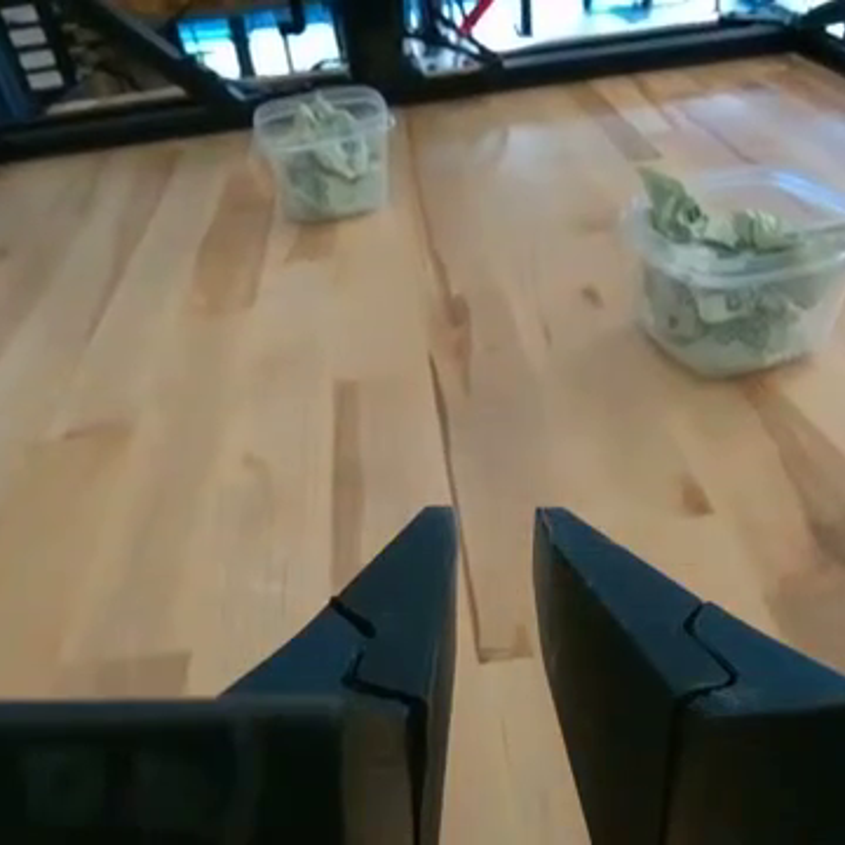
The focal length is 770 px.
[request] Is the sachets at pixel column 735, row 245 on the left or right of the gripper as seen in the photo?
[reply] right
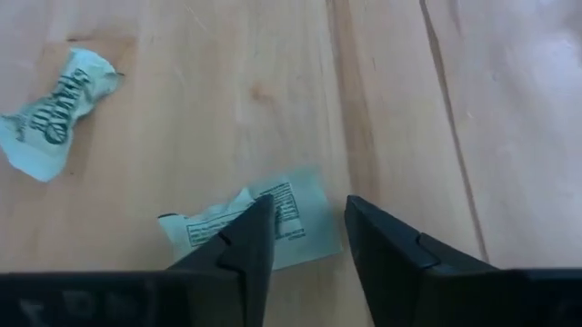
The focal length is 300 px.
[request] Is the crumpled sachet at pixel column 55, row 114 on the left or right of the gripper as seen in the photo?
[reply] left
